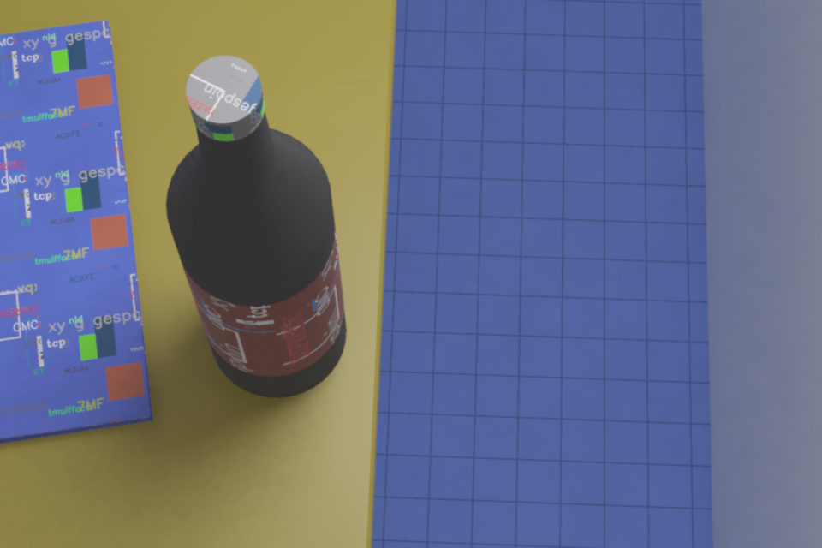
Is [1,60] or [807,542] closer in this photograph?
[1,60]

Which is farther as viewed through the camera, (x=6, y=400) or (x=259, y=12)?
(x=259, y=12)

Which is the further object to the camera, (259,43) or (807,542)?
(807,542)

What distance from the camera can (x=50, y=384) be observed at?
3.196 feet

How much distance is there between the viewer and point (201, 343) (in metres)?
0.992

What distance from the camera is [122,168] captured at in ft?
3.344

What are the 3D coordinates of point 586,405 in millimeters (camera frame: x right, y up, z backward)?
(192, -144, -1965)

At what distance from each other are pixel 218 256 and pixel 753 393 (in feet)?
3.266

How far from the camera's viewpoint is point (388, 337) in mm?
1993

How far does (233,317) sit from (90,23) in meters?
0.275

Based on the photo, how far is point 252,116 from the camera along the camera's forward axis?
0.713m

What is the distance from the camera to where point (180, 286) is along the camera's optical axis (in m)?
1.004

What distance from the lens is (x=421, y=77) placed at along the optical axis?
210.6cm

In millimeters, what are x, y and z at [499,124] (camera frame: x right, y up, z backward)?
(103, 174, -2085)

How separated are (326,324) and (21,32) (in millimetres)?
284

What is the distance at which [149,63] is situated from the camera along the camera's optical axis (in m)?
1.053

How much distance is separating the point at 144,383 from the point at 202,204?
8.62 inches

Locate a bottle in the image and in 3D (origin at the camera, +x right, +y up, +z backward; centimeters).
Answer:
[257, 238], at (-6.8, 1.6, -78.9)
